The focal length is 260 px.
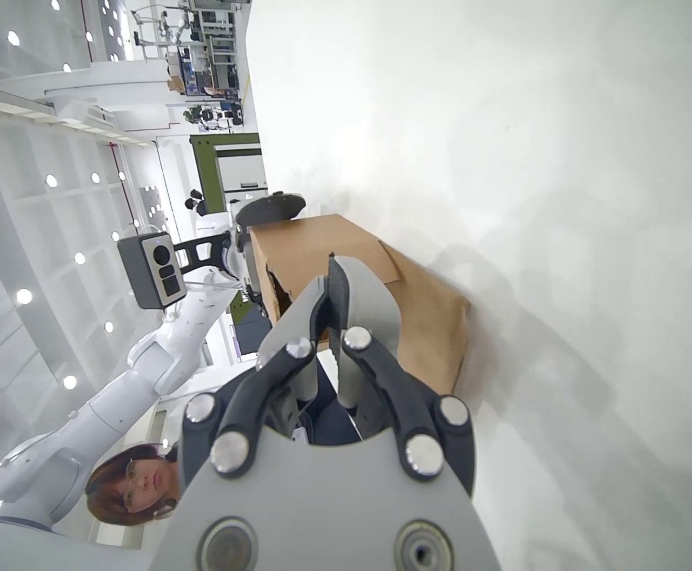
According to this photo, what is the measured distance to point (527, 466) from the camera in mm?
97

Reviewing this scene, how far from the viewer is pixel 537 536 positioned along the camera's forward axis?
9.5 centimetres

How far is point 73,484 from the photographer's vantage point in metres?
0.40

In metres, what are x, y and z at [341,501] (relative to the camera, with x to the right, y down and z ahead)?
(0.001, 0.044, 0.048)

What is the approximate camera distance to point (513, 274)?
0.09m

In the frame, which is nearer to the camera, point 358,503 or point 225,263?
point 358,503

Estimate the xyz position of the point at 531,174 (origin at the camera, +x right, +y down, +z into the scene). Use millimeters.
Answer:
(60, -30, 75)

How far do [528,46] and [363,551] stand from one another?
4.92 inches

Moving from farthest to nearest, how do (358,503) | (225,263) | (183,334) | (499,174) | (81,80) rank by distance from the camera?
(81,80) > (183,334) > (225,263) > (499,174) > (358,503)

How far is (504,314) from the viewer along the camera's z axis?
0.10m

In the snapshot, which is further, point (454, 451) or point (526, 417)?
point (526, 417)

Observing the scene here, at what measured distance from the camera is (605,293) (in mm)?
63

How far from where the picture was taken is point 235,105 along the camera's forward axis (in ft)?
15.76

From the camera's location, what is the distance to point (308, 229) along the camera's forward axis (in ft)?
0.65

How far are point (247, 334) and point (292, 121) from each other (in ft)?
18.07

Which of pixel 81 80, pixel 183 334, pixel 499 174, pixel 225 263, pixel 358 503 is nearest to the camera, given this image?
pixel 358 503

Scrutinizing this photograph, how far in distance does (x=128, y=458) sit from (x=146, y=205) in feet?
22.88

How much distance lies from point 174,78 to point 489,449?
258.40 inches

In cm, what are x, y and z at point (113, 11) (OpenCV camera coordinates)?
(-413.5, -491.3, 420.4)

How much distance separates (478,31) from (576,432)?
13.5 cm

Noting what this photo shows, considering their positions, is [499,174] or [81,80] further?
[81,80]

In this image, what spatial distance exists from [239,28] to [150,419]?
683.8 cm

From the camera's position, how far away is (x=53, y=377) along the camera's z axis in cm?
362.9
